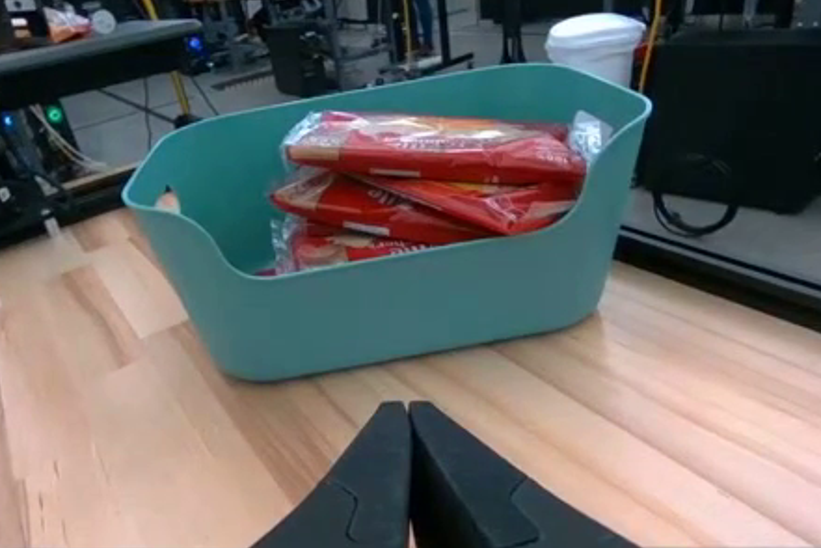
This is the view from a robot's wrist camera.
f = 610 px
is the teal basket @ (464, 295) narrow enough for a gripper opening of 60cm?
A) No
B) Yes
B)
As seen in the frame, should the teal basket @ (464, 295) be carried up or down to reach the popcorn bag @ (382, 146)?
A) up
B) down
A)
